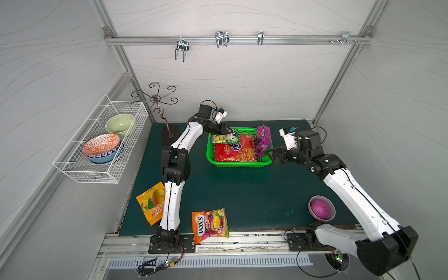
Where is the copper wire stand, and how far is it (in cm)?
(154, 99), 90.4 cm
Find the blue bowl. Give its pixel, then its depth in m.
(107, 156), 0.582 m
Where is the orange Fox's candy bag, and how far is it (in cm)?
(206, 224), 78.1 cm
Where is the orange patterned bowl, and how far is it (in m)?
(98, 144), 0.642 m
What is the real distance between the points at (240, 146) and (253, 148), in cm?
7.9
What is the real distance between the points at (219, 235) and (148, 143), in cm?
72.5
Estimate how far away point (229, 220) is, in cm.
81.3
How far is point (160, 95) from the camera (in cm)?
92.4
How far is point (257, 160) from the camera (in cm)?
93.7
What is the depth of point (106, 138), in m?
0.654
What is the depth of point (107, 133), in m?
0.656
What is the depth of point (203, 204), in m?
0.866
